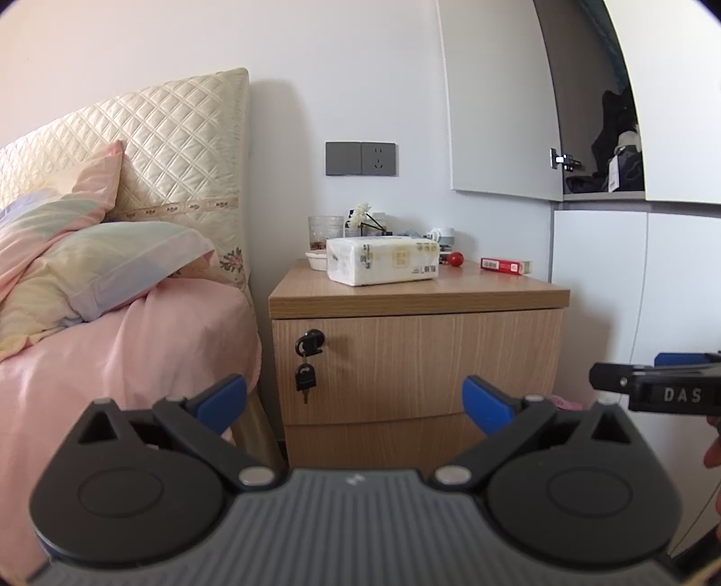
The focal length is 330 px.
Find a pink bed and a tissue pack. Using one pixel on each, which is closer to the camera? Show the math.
Pink bed: pixel (113, 352), depth ≈ 24.7 cm
Tissue pack: pixel (383, 266), depth ≈ 42.1 cm
Comparison: 24.7 < 42.1
Answer: pink bed
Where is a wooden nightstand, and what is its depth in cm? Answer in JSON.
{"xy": [419, 361], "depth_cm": 40.1}
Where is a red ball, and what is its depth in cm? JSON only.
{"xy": [456, 258], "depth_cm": 61.8}
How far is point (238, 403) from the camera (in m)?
0.121
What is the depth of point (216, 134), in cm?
60.3
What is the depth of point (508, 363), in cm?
41.7
